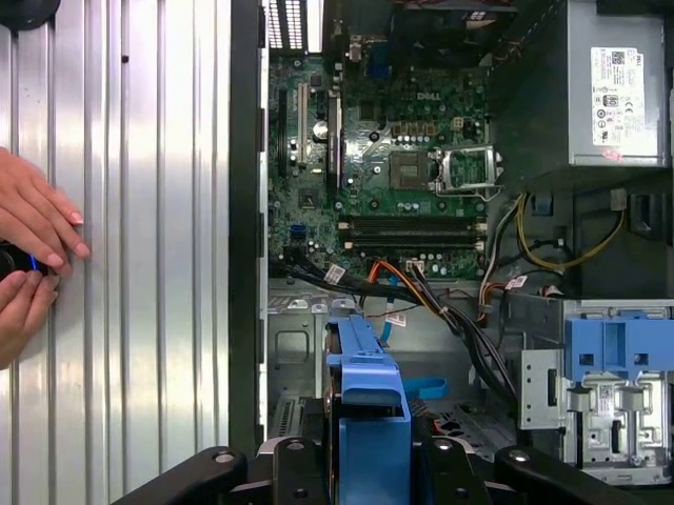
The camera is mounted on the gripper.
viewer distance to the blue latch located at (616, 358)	315 millimeters
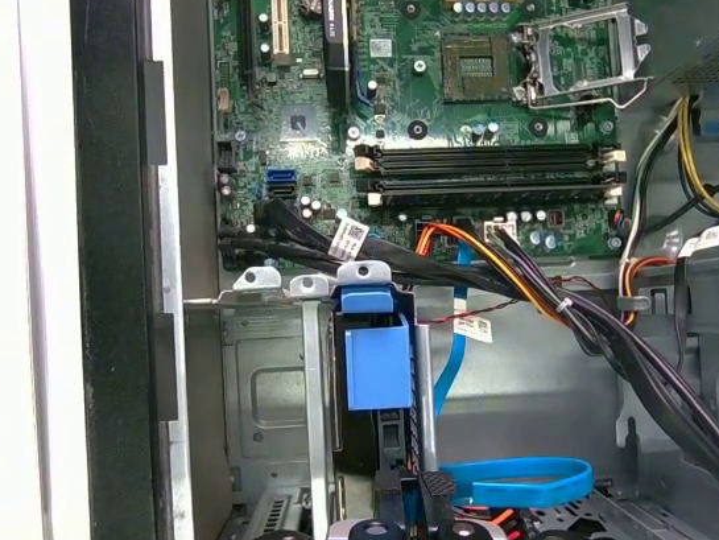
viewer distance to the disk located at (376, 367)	169 millimeters
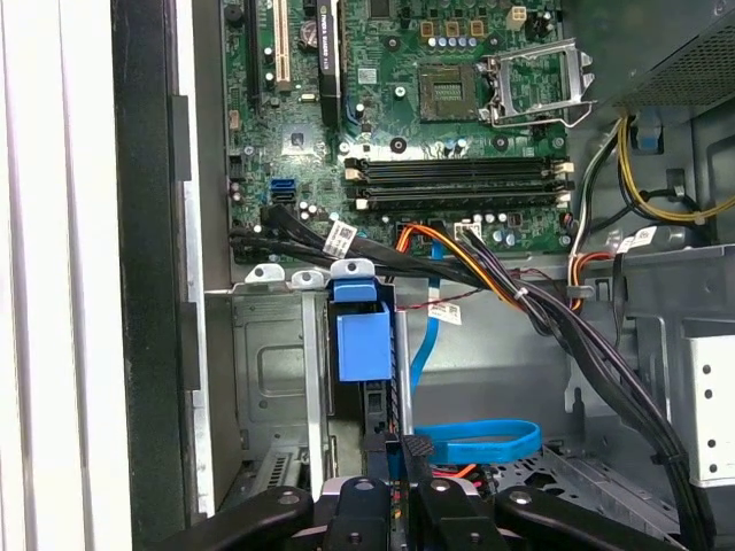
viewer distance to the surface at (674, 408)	238 millimeters
